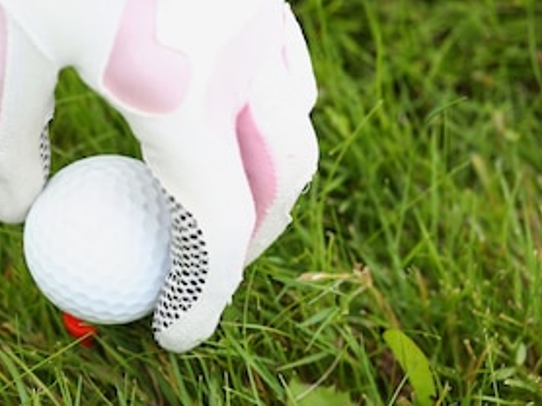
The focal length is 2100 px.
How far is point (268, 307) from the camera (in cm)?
60.7
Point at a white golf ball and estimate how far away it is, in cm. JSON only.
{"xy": [100, 241], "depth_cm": 53.7}
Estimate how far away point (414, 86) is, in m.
0.700
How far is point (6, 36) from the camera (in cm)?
49.5
